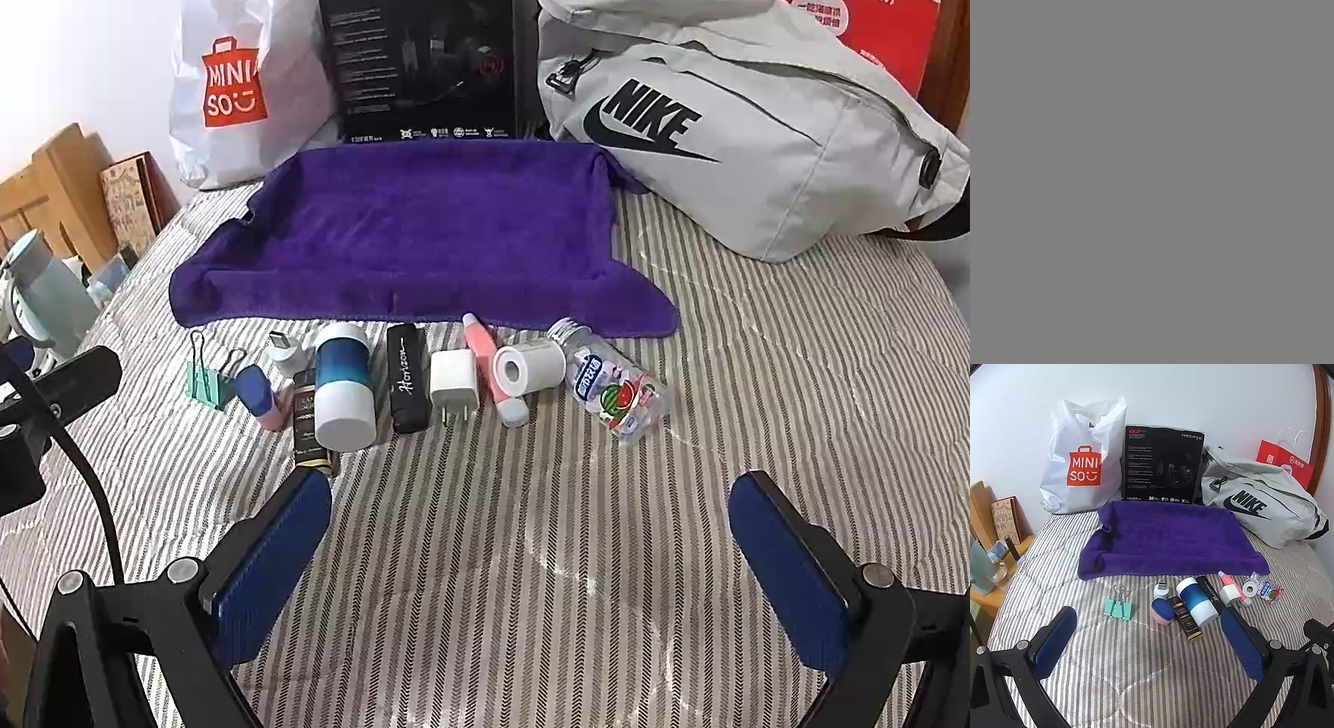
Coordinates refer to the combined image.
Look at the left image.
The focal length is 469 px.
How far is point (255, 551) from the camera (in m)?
0.070
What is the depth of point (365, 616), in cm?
19.2
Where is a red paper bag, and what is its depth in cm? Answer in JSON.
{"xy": [840, 2], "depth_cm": 29.9}
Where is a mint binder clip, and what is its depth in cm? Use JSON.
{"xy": [205, 379], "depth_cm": 27.4}
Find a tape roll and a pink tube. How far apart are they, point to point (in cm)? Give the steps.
Tape roll: at (524, 368), depth ≈ 25.4 cm
Pink tube: at (488, 360), depth ≈ 28.4 cm
Offset in the image plane ≈ 2.3 cm
Depth offset = 28.4 - 25.4 = 3.0 cm
Straight-line distance = √(offset in the image plane² + depth offset²) = √(2.3² + 3.0²) = 3.8 cm
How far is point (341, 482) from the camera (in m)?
0.242
